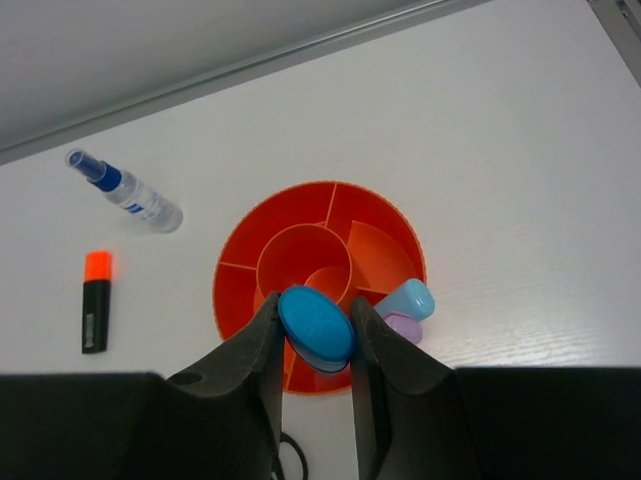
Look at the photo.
range to pixel (615, 448) - 3 centimeters.
pixel (230, 17) observed depth - 46 centimeters.
pixel (484, 35) compared to pixel (397, 305), nearer - Pixel (397, 305).
pixel (56, 35) distance from lens - 45 centimeters.
pixel (262, 106) depth - 45 centimeters.
